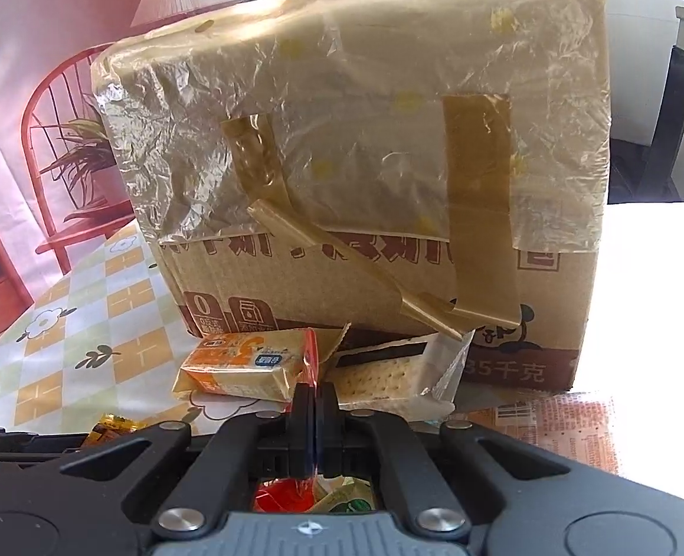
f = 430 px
Question: Straight-line distance, the spot at 219,255 to the spot at 223,179 in centimeters?
Answer: 5.8

Question: Taking depth into account, what's the distance between the spot at 333,53 and the spot at 103,75 in centimeters?
Answer: 15.9

Question: Tell me the distance between the spot at 184,54 and the spot at 107,262. Use centimeters.
Answer: 41.6

Question: distance camera the spot at 184,54
Use centimeters.
Answer: 19.0

Question: Looking at this photo, would you say the spot at 223,179 is nearer to the camera than the spot at 107,262? Yes or no?
Answer: Yes

Question: Estimate the camera's range to the spot at 142,476. Use centimeters.
Answer: 6.5

Question: which one closer to camera, the spot at 333,53 or the spot at 103,75?
Answer: spot at 333,53

